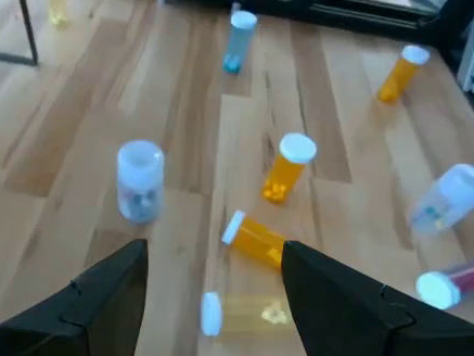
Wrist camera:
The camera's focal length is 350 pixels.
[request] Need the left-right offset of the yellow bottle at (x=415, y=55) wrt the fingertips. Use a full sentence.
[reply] For the fingers to line up with the yellow bottle at (x=415, y=55), the hand should shift 23.0 cm to the right.
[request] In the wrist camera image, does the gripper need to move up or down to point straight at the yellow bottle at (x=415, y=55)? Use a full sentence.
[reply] Pointing the TCP at the yellow bottle at (x=415, y=55) means moving it in the image up.
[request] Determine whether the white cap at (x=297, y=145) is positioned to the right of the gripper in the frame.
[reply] yes
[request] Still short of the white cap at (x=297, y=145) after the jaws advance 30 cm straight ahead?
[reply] no
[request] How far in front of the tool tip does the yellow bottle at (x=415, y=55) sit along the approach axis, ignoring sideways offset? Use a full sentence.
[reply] The along-axis distance from the fingertips to the yellow bottle at (x=415, y=55) works out to 30.5 cm.
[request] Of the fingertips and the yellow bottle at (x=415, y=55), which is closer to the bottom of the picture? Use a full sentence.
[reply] The fingertips are closer to the bottom edge than the yellow bottle at (x=415, y=55).
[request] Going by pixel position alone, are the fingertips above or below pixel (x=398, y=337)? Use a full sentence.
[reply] The fingertips appear above pixel (x=398, y=337) in the photo.
